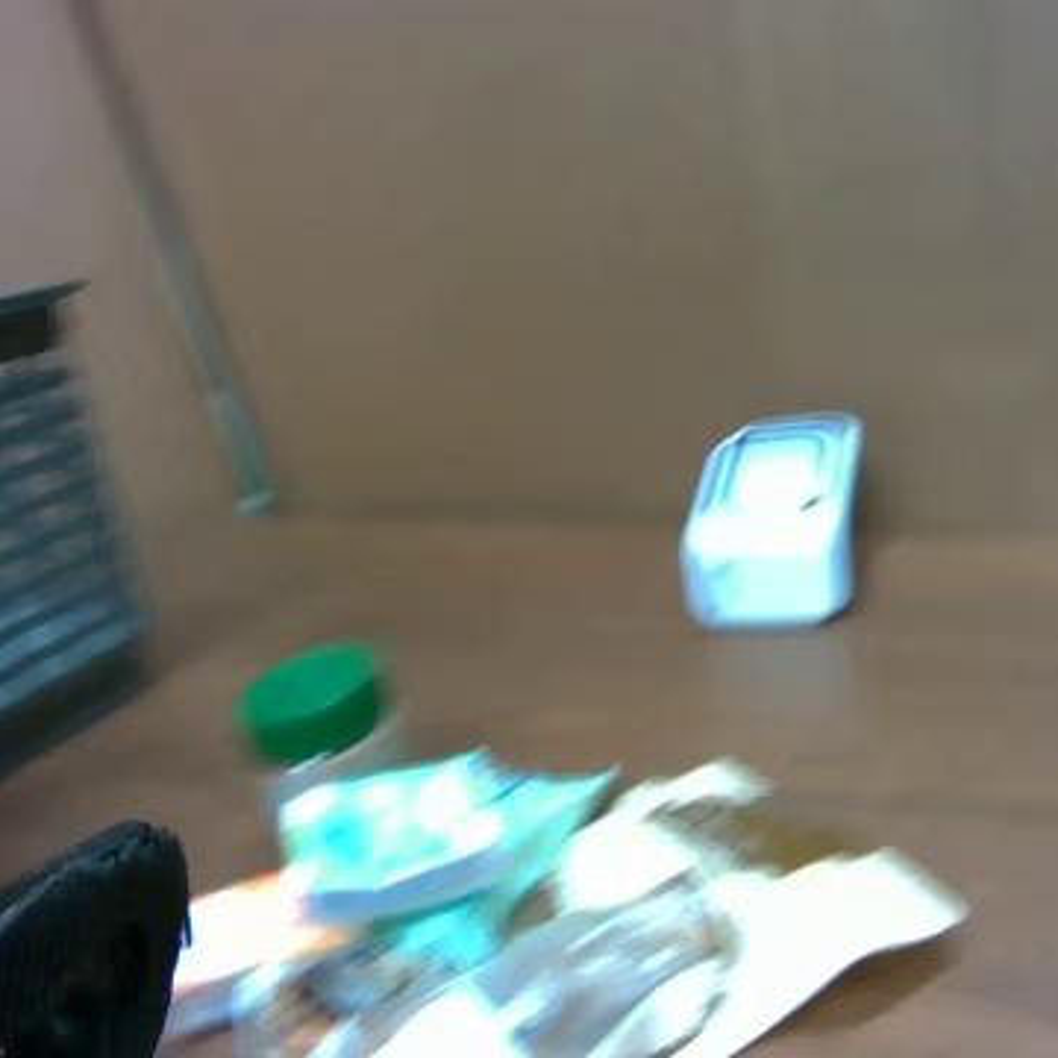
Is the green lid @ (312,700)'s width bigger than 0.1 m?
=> no
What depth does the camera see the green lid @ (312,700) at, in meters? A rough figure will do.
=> 0.42 m
